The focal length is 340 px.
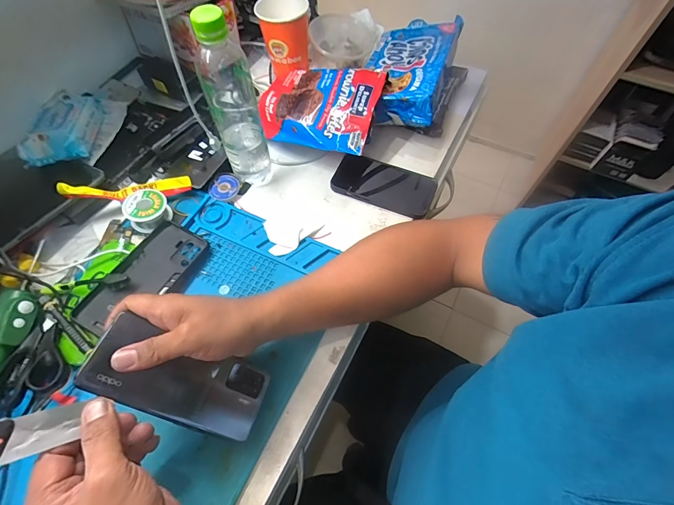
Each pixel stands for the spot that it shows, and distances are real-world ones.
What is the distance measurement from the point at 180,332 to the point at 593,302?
0.32 metres

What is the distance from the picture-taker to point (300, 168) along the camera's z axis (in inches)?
21.48

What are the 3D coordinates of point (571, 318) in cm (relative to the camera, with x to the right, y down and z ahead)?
(17.2, 4.8, 25.2)

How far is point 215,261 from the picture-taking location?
46.3cm

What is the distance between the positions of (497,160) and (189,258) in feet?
4.74

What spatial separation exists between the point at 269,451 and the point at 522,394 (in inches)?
9.81

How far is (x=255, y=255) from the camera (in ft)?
1.52

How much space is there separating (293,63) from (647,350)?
2.020 feet

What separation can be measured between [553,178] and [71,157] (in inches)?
48.90

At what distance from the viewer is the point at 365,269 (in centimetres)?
36.4

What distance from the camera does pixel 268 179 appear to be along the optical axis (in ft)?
1.75

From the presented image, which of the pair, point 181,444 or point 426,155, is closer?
point 181,444

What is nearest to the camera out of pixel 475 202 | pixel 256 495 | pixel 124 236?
pixel 256 495

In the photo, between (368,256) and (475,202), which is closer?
(368,256)

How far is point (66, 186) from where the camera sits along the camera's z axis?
0.46 metres

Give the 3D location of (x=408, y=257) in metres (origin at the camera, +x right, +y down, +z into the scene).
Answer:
(0.077, 0.006, 0.370)

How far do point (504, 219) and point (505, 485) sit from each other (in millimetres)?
233

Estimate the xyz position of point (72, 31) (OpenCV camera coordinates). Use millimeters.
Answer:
(-429, -358, 559)

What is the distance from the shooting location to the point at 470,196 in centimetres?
144.5

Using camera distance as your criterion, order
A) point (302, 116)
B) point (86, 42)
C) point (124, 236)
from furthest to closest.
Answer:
point (86, 42), point (302, 116), point (124, 236)

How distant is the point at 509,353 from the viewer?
1.037 ft

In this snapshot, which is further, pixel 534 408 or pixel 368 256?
pixel 368 256

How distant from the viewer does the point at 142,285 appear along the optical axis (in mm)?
431
